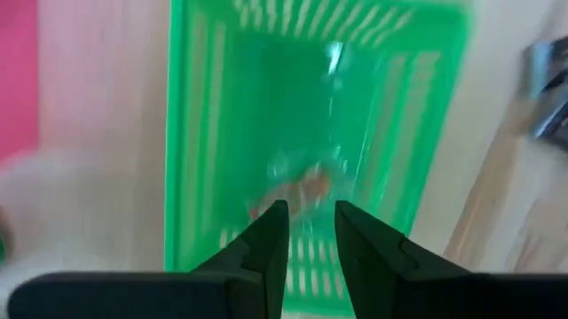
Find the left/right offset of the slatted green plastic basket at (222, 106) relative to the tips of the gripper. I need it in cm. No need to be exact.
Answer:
The lateral offset of the slatted green plastic basket at (222, 106) from the gripper fingertips is 5 centimeters left.
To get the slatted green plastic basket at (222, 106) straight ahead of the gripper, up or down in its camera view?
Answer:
To face the slatted green plastic basket at (222, 106) head-on, the arm should shift in its camera frame up.
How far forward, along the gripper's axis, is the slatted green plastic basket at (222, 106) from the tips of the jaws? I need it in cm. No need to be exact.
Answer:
Projected onto the approach axis, the distance from the fingertips to the slatted green plastic basket at (222, 106) comes to 7 centimeters.
